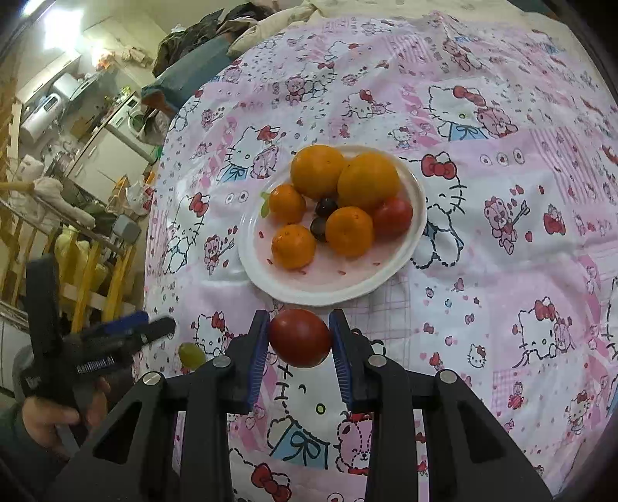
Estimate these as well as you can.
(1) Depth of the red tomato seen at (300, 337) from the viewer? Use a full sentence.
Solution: The red tomato seen at (300, 337) appears at a camera distance of 11.0 cm.
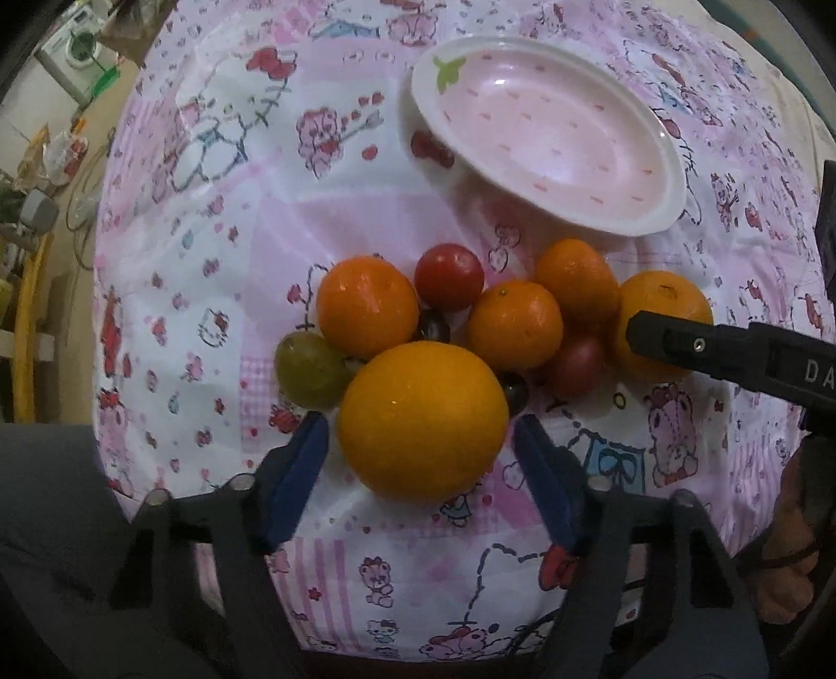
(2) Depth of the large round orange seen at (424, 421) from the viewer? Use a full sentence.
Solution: The large round orange seen at (424, 421) appears at a camera distance of 9.3 cm.
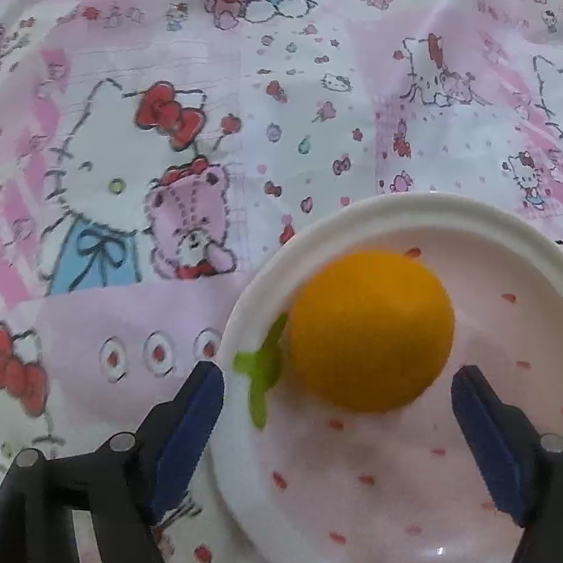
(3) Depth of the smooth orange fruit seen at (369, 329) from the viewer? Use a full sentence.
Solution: The smooth orange fruit seen at (369, 329) appears at a camera distance of 11.7 cm.
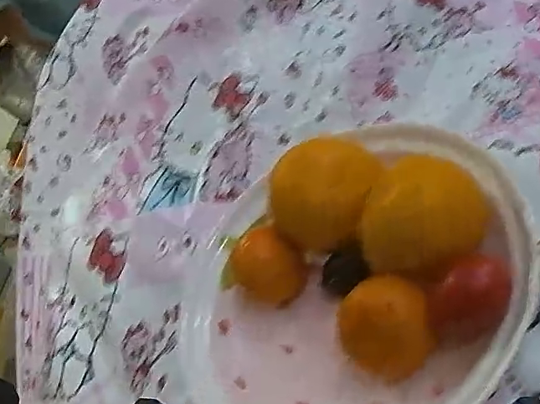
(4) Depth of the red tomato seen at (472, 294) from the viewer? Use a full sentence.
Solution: The red tomato seen at (472, 294) appears at a camera distance of 20.7 cm.
